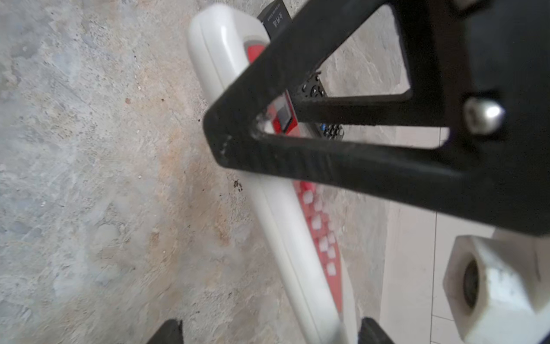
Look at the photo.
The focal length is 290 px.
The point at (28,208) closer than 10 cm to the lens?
no
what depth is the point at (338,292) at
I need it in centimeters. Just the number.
10.6
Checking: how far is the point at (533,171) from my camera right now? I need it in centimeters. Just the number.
5.2
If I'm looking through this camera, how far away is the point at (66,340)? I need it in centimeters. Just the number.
15.7
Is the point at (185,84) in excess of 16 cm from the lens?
yes
